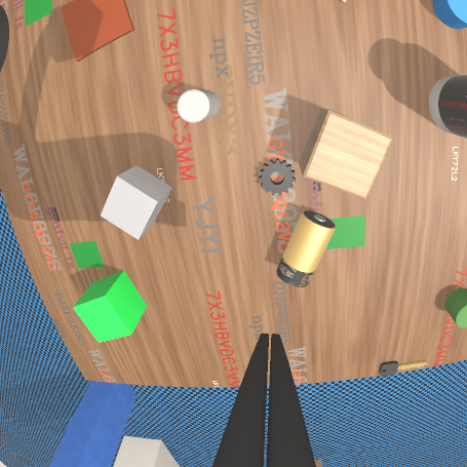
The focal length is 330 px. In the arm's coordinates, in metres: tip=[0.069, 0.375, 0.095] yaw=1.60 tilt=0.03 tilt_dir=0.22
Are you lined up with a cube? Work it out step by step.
Cube: at (344, 153)
Spot straight below the gripper: (273, 240)
Offset right in the image ≈ 0.037 m
Offset up in the image ≈ 0.075 m
Image right, in the arm's axes = (cos(yaw), sin(yaw)) = (cos(1.60), sin(1.60)) = (-0.029, 1.000)
Image up, in the arm's axes = (-sin(yaw), cos(yaw)) = (-1.000, -0.029)
Move = offset right × image right + offset up × image up = 0.037 × (-0.029, 1.000) + 0.075 × (-1.000, -0.029) = (-0.076, 0.035) m
Goal = tip + move = (0.069, 0.375) + (-0.076, 0.035) = (-0.007, 0.410) m
Length of the move = √((-0.076)² + 0.035²) = 0.084 m
Lined up (within 0.02 m)? 0.084 ≥ 0.02, so no
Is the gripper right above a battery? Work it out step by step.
Battery: at (305, 248)
Spot straight below the gripper: (273, 240)
Offset right in the image ≈ 0.021 m
Offset up in the image ≈ 0.006 m, after correcting for the viewing angle (in raw pixels, the point is below the landing spot)
Image right, in the arm's axes = (cos(yaw), sin(yaw)) = (cos(1.60), sin(1.60)) = (-0.029, 1.000)
Image up, in the arm's axes = (-sin(yaw), cos(yaw)) = (-1.000, -0.029)
Move = offset right × image right + offset up × image up = 0.021 × (-0.029, 1.000) + 0.006 × (-1.000, -0.029) = (-0.007, 0.021) m
Goal = tip + move = (0.069, 0.375) + (-0.007, 0.021) = (0.062, 0.396) m
Length of the move = √((-0.007)² + 0.021²) = 0.022 m
Lined up (within 0.02 m)? 0.022 ≥ 0.02, so no
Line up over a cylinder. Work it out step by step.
Cylinder: at (197, 105)
Spot straight below the gripper: (273, 240)
Offset right in the image ≈ -0.046 m
Offset up in the image ≈ 0.099 m
Image right, in the arm's axes = (cos(yaw), sin(yaw)) = (cos(1.60), sin(1.60)) = (-0.029, 1.000)
Image up, in the arm's axes = (-sin(yaw), cos(yaw)) = (-1.000, -0.029)
Move = offset right × image right + offset up × image up = -0.046 × (-0.029, 1.000) + 0.099 × (-1.000, -0.029) = (-0.098, -0.049) m
Goal = tip + move = (0.069, 0.375) + (-0.098, -0.049) = (-0.029, 0.326) m
Length of the move = √((-0.098)² + (-0.049)²) = 0.110 m
Lined up to begin with (within 0.02 m)? 0.110 ≥ 0.02, so no
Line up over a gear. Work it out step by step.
Gear: at (279, 185)
Spot straight below the gripper: (273, 240)
Offset right in the image ≈ 0.002 m
Offset up in the image ≈ 0.045 m
Image right, in the arm's axes = (cos(yaw), sin(yaw)) = (cos(1.60), sin(1.60)) = (-0.029, 1.000)
Image up, in the arm's axes = (-sin(yaw), cos(yaw)) = (-1.000, -0.029)
Move = offset right × image right + offset up × image up = 0.002 × (-0.029, 1.000) + 0.045 × (-1.000, -0.029) = (-0.045, 0.001) m
Goal = tip + move = (0.069, 0.375) + (-0.045, 0.001) = (0.024, 0.376) m
Length of the move = √((-0.045)² + 0.001²) = 0.045 m
Lined up to begin with (within 0.02 m)? 0.045 ≥ 0.02, so no
